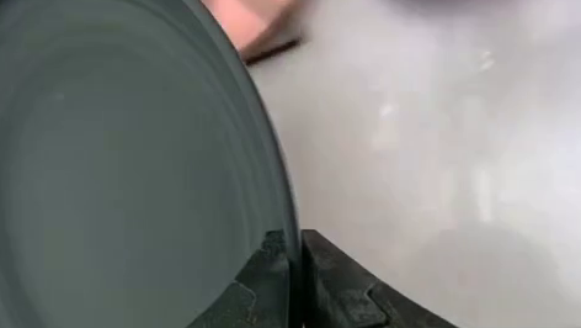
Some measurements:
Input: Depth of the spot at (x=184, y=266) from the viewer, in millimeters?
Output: 136 mm
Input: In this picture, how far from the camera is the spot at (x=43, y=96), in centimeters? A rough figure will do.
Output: 16 cm
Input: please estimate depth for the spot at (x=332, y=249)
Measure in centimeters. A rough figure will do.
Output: 9 cm
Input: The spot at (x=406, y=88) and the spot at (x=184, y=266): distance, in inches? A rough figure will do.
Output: 11 in
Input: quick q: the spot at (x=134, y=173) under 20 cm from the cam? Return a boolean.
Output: True
